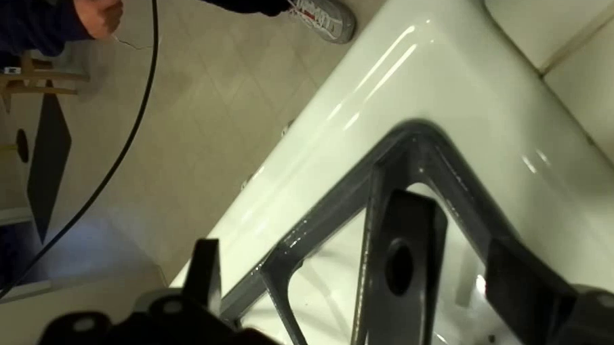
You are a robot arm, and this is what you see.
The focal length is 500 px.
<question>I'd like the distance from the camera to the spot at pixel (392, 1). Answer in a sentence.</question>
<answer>I'd say 0.23 metres.</answer>
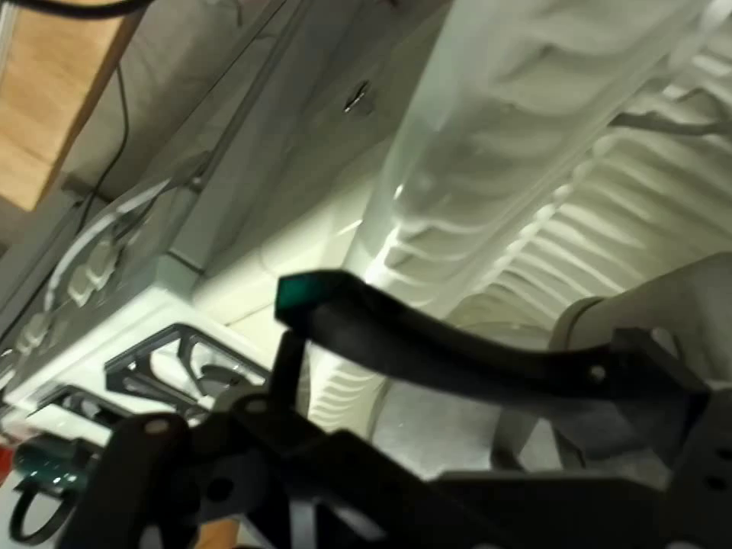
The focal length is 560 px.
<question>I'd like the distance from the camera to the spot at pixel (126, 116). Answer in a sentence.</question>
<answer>I'd say 1.52 metres.</answer>
